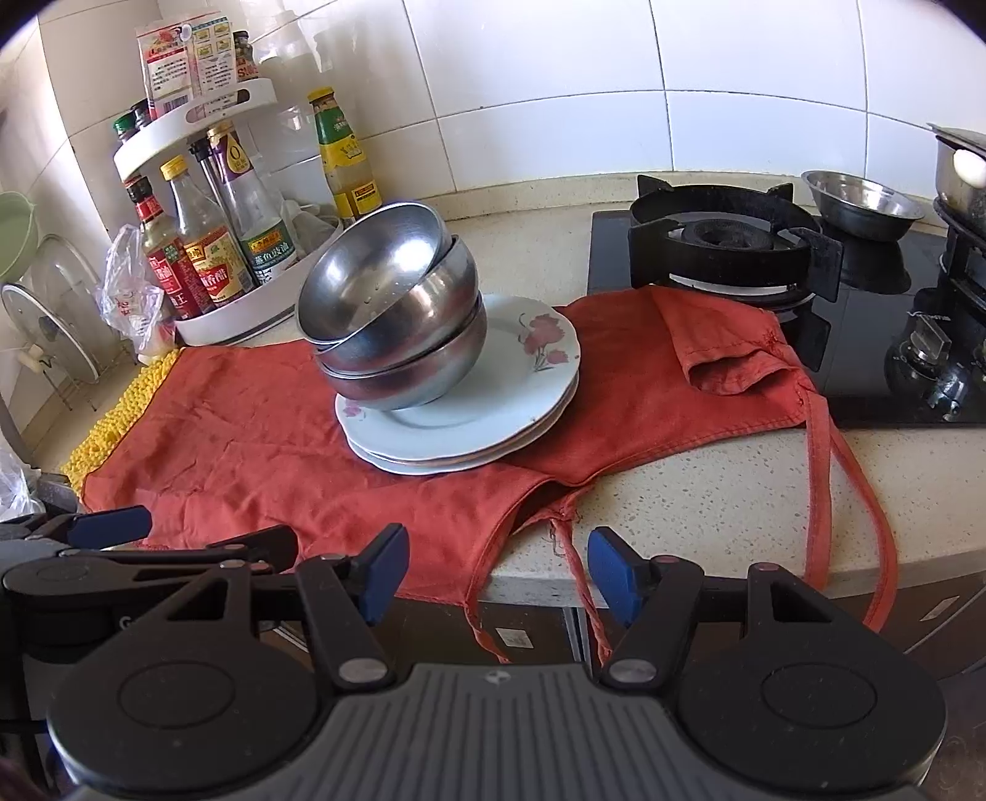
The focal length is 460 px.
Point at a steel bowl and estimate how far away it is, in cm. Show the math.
Position in the image: (429, 376)
Edges: (342, 396), (485, 336)
Span in pixels = sqrt((485 - 342)^2 + (396 - 336)^2) = 155 px
Physical span ≈ 9.5 cm
Distance from the camera = focal length * physical span / span in pixels = 460 * 9.5 / 155 = 28.2 cm
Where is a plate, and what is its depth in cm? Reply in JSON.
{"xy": [525, 368], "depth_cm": 30.3}
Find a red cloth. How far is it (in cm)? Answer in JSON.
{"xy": [238, 446], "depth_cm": 35.6}
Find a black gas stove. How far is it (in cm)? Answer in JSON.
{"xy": [885, 326], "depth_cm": 29.6}
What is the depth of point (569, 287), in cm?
42.8
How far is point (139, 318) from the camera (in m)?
0.452
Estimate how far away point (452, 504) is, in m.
0.252
